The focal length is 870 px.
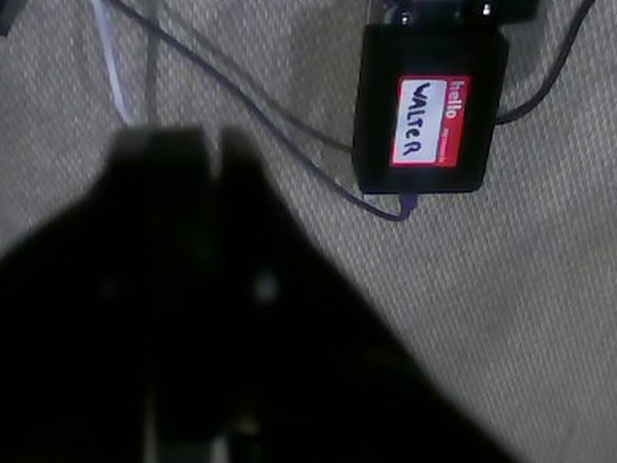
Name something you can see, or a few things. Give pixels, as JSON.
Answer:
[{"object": "red-and-white name sticker", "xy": [425, 121]}]

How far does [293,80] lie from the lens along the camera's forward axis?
2.273 ft

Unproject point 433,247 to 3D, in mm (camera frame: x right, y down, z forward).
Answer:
(105, 14, 785)

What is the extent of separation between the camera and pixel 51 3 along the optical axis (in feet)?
2.04

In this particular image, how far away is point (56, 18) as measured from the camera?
63.2cm

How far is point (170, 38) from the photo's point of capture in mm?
666

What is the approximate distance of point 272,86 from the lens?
693 millimetres

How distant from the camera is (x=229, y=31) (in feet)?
2.18

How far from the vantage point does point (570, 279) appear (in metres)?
0.81

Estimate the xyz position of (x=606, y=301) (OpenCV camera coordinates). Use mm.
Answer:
(263, 63, 832)

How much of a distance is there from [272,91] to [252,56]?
3.4cm

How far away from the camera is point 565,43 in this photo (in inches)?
26.96
